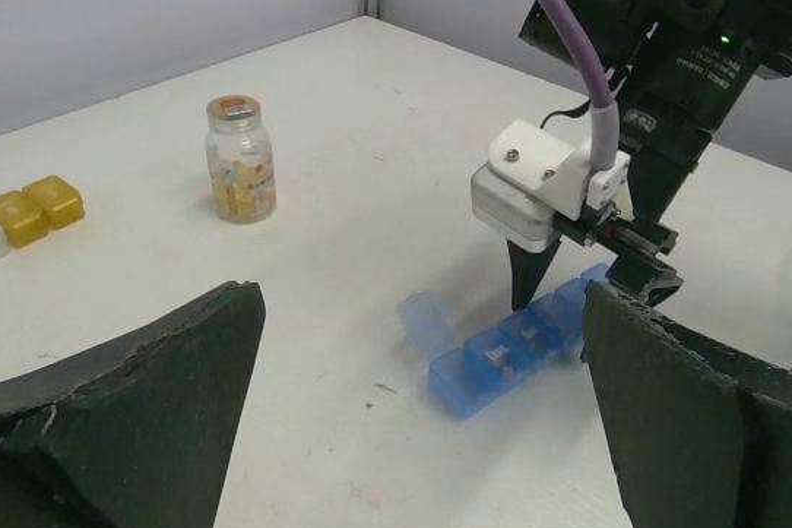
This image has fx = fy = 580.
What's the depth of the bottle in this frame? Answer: 43 cm
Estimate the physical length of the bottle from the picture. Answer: 10 cm
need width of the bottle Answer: 5 cm
